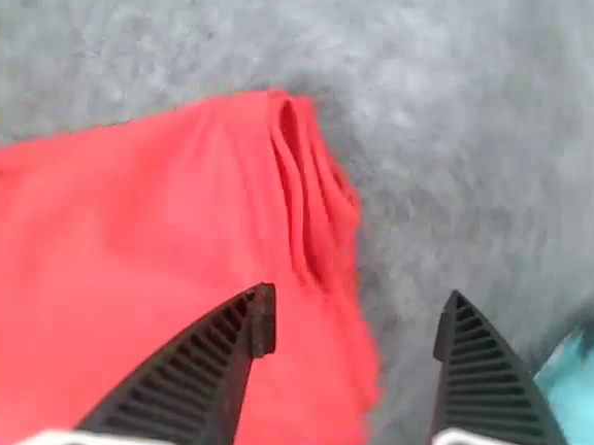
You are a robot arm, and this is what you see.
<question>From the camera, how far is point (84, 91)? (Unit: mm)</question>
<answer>Roughly 179 millimeters from the viewpoint.</answer>
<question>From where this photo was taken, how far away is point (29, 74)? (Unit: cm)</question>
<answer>18 centimeters from the camera.</answer>
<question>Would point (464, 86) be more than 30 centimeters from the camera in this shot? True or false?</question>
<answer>false</answer>
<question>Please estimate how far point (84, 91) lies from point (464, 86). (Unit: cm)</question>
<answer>Looks like 15 centimeters.</answer>
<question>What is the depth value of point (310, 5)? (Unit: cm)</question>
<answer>Depth: 18 centimeters.</answer>
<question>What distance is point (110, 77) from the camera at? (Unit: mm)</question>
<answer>I'd say 180 millimeters.</answer>
